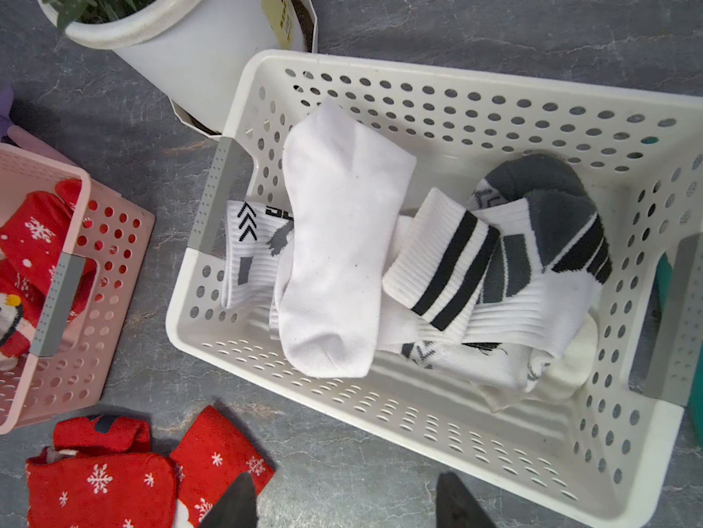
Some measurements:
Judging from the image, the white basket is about 293 millimetres long.
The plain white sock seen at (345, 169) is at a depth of 233 millimetres.
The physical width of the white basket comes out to 206 millimetres.
